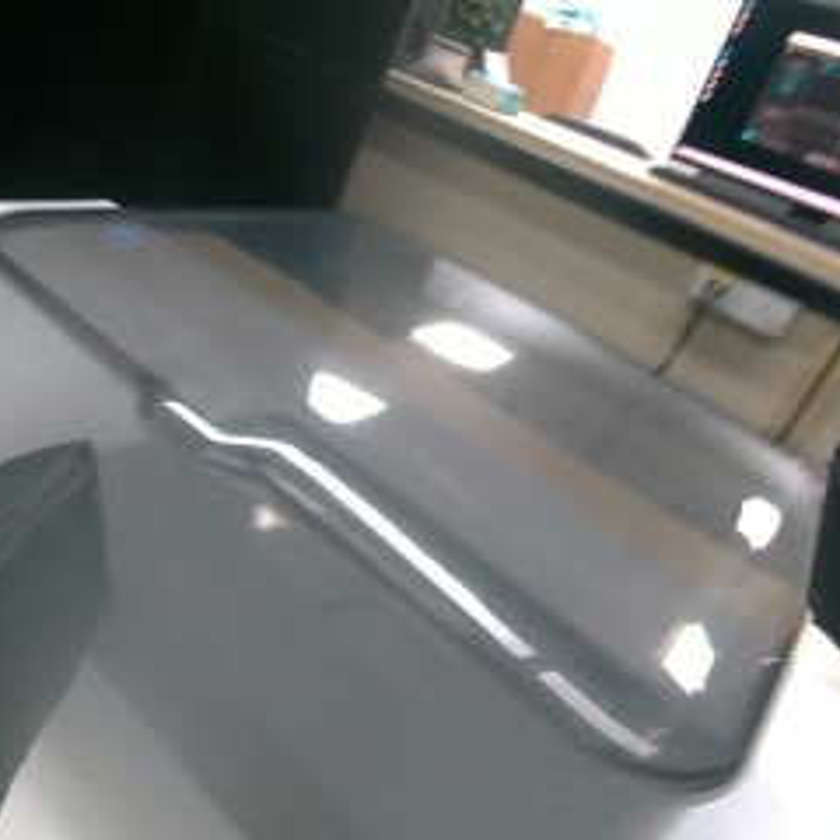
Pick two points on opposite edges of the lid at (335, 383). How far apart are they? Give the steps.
Actual size ≈ 22.5 cm
Edges: (61, 215), (783, 657)
Apparent size = sqrt((783 - 61)^2 + (657 - 215)^2) = 847 px
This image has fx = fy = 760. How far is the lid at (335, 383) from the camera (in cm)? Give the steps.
Depth = focal length * actual size / apparent size = 760 * 22.5 / 847 = 20.2 cm
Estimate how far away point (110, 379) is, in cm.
18.4
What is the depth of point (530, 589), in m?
0.14
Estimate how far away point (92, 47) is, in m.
1.21
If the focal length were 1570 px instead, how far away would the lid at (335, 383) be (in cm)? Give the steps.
Depth = focal length * actual size / apparent size = 1570 * 22.5 / 847 = 41.7 cm
